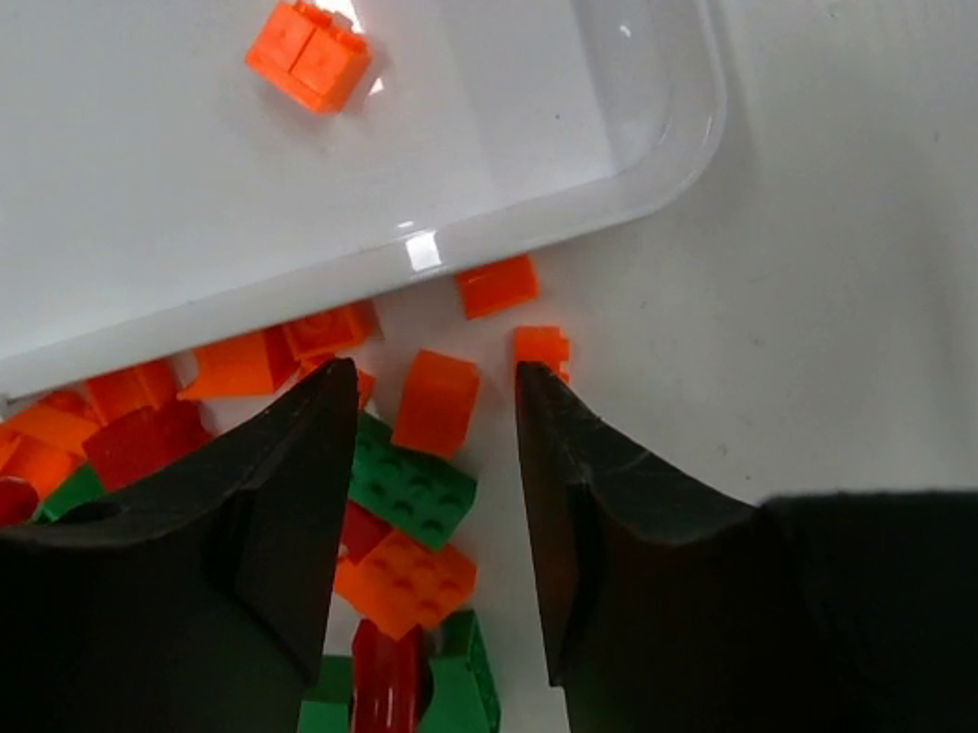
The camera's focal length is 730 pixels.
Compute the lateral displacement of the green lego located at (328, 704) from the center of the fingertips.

It comes to 0.026 metres left.

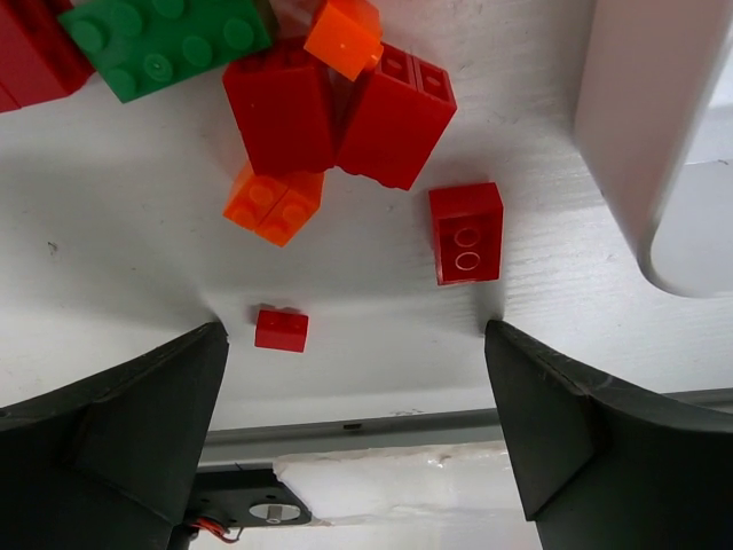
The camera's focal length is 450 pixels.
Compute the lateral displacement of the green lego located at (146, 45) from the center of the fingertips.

It comes to 0.032 metres left.

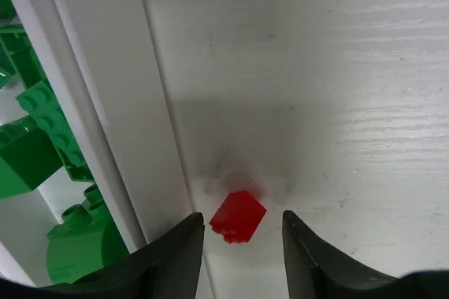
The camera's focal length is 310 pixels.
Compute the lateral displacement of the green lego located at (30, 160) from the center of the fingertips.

It comes to 0.084 metres left.

